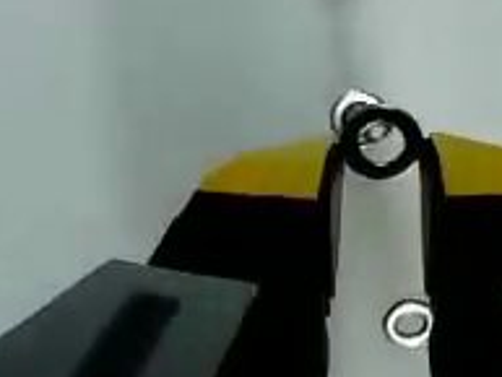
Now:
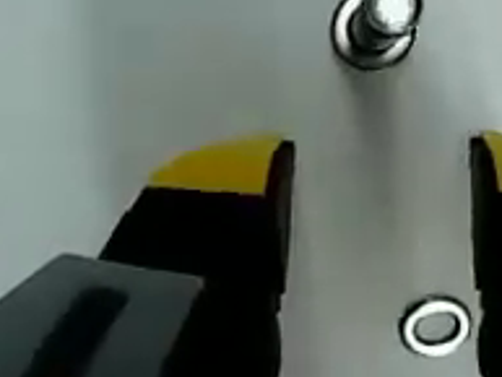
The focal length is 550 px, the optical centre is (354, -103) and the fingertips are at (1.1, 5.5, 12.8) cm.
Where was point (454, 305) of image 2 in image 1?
[422, 305]
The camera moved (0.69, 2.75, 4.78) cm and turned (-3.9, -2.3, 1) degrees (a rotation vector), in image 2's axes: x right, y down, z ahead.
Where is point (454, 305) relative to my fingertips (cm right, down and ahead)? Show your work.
In image 1: (422, 305)
Lens distortion: too large to triangulate
Depth by eye ≈ 10.6 cm
Right of the camera ≈ 2.5 cm
Down from the camera ≈ 10.0 cm
From the fingertips = (right, down, depth) - fingertips = (2.5, 10.0, 10.6) - (1.1, 5.5, 12.8) = (1.4, 4.5, -2.2) cm
Between the fingers? no
